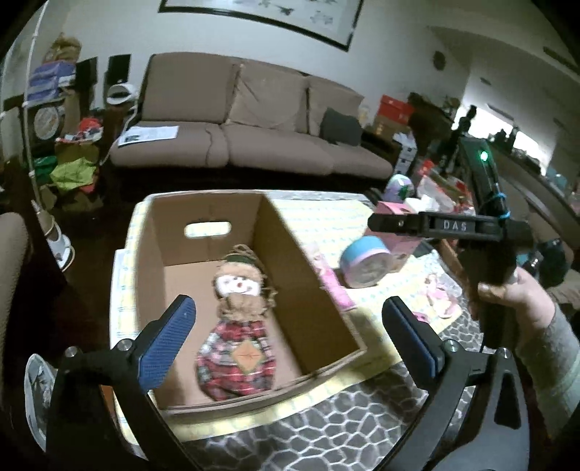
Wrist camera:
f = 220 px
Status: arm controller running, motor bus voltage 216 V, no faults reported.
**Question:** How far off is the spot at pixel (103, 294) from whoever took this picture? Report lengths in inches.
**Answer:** 25.0 in

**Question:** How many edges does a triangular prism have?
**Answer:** A triangular prism has nine edges.

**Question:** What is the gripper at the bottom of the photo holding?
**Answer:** The gripper isn't holding anything; its jaws are open and empty.

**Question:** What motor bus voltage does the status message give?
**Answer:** 216 V

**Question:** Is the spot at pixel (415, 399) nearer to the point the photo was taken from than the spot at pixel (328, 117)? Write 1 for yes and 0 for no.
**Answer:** 1

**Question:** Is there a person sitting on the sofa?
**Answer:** No, nobody is sitting on the sofa.

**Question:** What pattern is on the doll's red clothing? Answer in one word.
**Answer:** Plaid

